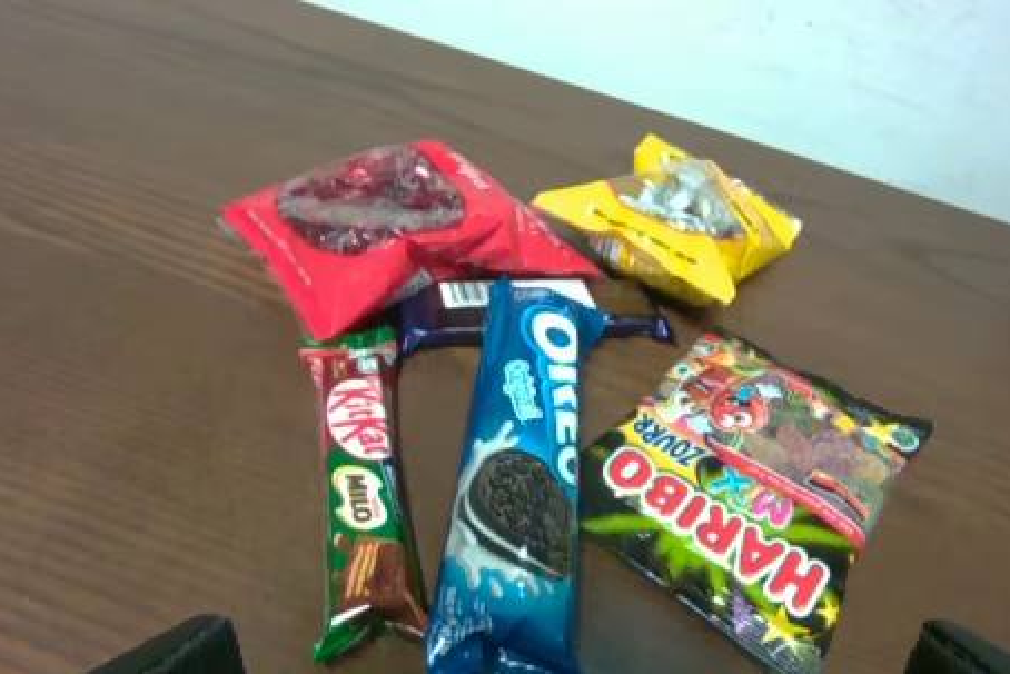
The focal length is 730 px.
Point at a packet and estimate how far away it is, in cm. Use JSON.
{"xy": [737, 479], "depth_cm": 29.6}
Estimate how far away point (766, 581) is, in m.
0.267
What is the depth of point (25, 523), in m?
0.235
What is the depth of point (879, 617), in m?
0.281
